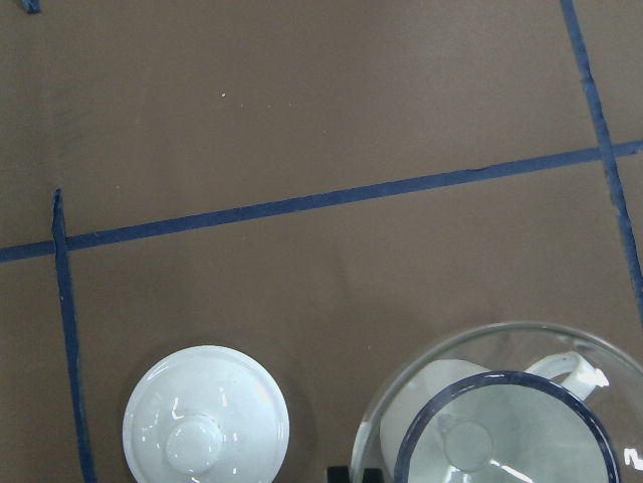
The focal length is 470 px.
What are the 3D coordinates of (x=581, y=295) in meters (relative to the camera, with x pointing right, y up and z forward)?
(0.182, -0.036, 0.329)

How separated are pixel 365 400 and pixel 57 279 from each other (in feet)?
0.748

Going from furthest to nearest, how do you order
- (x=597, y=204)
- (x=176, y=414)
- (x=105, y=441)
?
(x=597, y=204) → (x=105, y=441) → (x=176, y=414)

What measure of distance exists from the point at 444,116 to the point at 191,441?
274 mm

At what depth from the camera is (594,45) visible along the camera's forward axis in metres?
0.348

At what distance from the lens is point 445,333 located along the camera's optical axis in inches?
12.78

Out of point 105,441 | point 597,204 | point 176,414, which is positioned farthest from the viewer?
point 597,204

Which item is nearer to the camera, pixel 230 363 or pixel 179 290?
pixel 230 363

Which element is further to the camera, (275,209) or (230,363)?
(275,209)

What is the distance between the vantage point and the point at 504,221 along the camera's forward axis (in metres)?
0.333

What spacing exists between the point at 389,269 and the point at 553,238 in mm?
119

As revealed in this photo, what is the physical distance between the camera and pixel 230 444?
0.284m

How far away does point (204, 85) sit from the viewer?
33.9 cm

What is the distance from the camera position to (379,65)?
1.125 feet

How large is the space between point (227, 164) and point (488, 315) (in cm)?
21.2

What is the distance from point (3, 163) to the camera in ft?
1.086

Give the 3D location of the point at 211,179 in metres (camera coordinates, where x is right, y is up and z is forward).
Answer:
(-0.079, 0.046, 0.332)

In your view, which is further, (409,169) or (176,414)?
(409,169)

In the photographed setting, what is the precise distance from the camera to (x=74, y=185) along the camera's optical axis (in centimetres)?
33.0

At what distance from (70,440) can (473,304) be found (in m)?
0.289

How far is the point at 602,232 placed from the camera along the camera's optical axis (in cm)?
33.3

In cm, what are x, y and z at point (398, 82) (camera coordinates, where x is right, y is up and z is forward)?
(5.6, 11.9, 34.2)

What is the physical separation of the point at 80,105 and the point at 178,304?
0.527 feet
